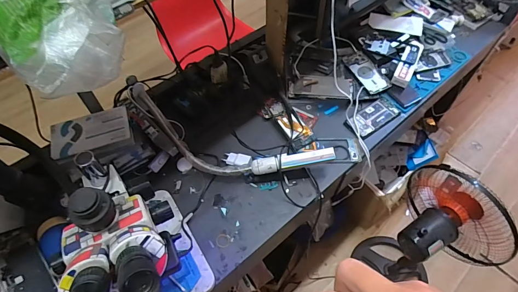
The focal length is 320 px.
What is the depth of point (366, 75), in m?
0.956
